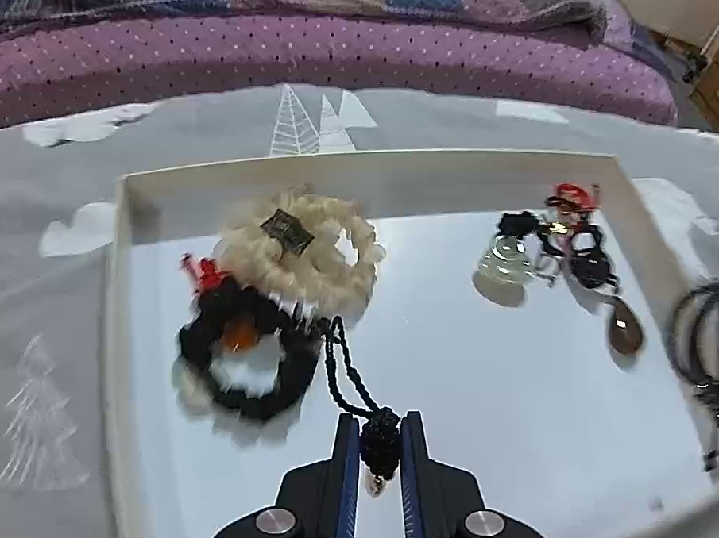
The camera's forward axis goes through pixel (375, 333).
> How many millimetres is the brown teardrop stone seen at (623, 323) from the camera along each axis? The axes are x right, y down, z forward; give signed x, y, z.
(150, 9, 275)
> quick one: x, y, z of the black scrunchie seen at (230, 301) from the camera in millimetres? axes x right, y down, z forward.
(-69, -3, 223)
